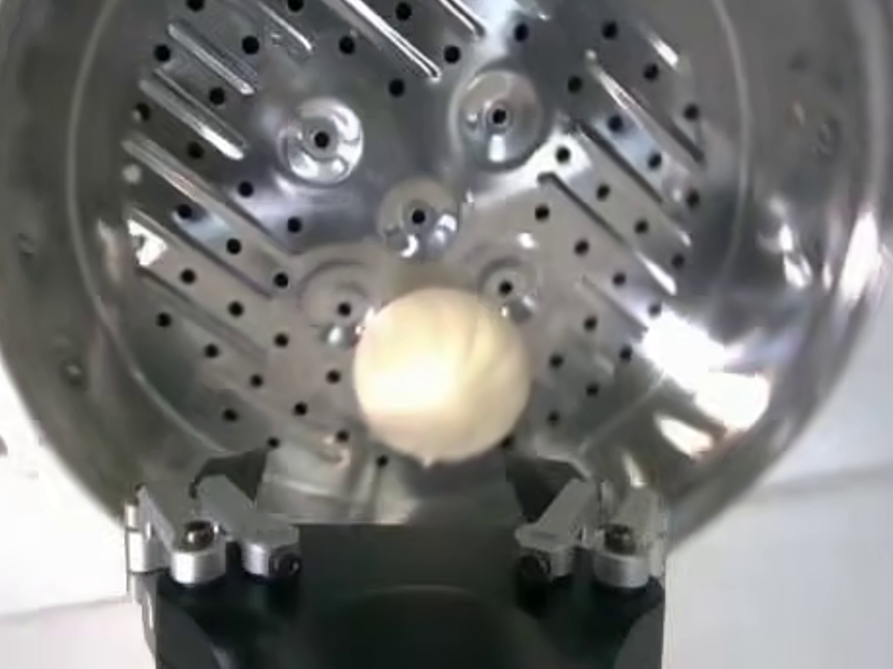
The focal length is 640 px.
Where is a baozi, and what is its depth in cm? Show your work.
Pixel: (440, 374)
Edge pixels: (354, 388), (529, 359)
Apparent size = √((529 - 354)² + (388 - 359)²) = 177 px
Actual size ≈ 7.3 cm
Depth = focal length × actual size / apparent size = 640 × 7.3 / 177 = 26.4 cm
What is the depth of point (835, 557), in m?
0.460
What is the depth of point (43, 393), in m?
0.213
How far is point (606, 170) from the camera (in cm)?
26.6
